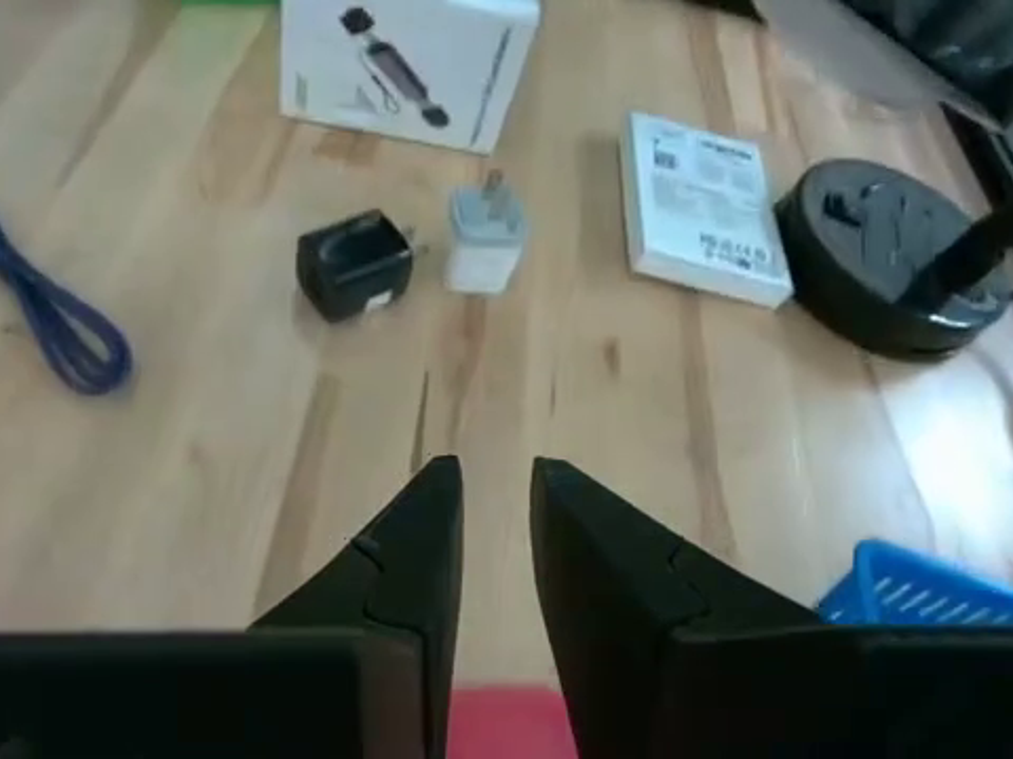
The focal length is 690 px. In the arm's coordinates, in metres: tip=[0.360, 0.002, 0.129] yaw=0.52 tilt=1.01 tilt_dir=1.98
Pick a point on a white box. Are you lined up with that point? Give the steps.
White box: at (402, 66)
Going straight down, the gripper lands at: (404, 689)
Error right in the image ≈ -0.017 m
Error up in the image ≈ 0.269 m
Image right, in the arm's axes = (cos(yaw), sin(yaw)) = (cos(0.52), sin(0.52)) = (0.868, 0.497)
Image up, in the arm's axes = (-sin(yaw), cos(yaw)) = (-0.497, 0.868)
Move = error right × image right + error up × image up = -0.017 × (0.868, 0.497) + 0.269 × (-0.497, 0.868) = (-0.148, 0.225) m
Target = tip + move = (0.360, 0.002) + (-0.148, 0.225) = (0.212, 0.227) m
Distance to move = √((-0.148)² + 0.225²) = 0.269 m
Lined up (within 0.02 m)? 0.269 ≥ 0.02, so no
